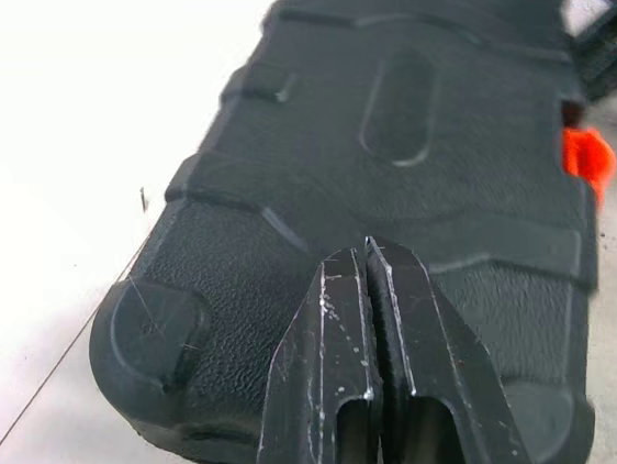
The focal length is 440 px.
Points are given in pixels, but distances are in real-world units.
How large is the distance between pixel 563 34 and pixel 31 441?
251 mm

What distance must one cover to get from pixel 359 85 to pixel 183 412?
122mm

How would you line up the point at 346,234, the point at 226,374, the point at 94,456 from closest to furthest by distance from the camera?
the point at 226,374 < the point at 346,234 < the point at 94,456

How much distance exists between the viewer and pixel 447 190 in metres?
0.129

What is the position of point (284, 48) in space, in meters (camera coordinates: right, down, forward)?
(-0.009, -0.072, 0.171)

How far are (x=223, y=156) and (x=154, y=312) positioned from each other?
53mm

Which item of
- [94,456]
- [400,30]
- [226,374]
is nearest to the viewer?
[226,374]

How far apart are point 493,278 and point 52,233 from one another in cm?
17.7

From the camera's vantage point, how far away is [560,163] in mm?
135

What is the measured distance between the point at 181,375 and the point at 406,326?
5.6 cm

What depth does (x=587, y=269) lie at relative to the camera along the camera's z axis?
0.373 feet

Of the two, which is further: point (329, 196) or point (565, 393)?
point (329, 196)

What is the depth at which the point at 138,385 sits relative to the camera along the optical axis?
95 mm

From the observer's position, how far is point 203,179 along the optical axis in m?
0.127

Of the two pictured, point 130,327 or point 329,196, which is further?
point 329,196

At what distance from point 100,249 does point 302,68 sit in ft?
0.366

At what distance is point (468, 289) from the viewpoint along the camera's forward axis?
0.111 meters

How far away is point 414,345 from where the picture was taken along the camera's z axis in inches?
2.37

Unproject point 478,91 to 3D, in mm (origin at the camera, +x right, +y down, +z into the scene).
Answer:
(62, -51, 155)

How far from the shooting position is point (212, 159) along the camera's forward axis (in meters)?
0.133

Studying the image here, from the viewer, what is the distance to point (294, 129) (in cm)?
14.5

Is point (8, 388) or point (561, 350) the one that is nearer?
point (561, 350)

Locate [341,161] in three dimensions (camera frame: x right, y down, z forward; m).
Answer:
(0.011, -0.022, 0.136)
